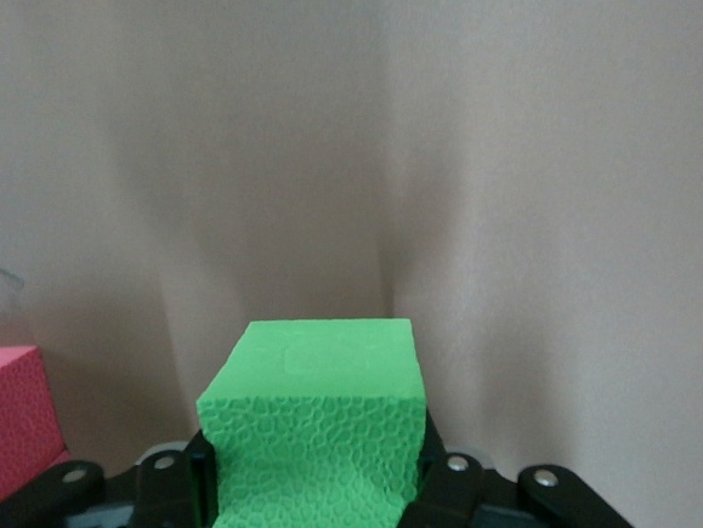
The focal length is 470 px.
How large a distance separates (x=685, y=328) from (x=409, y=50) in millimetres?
166

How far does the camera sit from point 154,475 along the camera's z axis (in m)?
0.110

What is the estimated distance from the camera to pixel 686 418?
0.211m

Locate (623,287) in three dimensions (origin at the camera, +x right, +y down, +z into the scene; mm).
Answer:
(116, 10, 199)

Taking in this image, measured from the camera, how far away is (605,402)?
213 mm

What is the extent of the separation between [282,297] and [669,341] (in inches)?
6.75

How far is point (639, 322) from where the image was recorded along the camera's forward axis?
202 mm

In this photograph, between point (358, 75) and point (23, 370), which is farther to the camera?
point (23, 370)

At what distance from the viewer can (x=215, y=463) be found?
0.417ft

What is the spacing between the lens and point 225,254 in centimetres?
21.2

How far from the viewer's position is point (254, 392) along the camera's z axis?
0.396 feet

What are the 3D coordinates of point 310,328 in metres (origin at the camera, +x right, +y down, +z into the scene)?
(-0.014, 0.022, 0.164)

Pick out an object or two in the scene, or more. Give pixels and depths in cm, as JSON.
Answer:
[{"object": "green block", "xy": [313, 418], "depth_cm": 11.8}]

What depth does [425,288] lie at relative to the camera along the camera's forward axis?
0.207 meters

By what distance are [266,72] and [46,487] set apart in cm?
15.7

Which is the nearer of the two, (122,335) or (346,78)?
(346,78)

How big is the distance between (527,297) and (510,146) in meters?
0.065

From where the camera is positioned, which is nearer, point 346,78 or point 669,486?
point 346,78
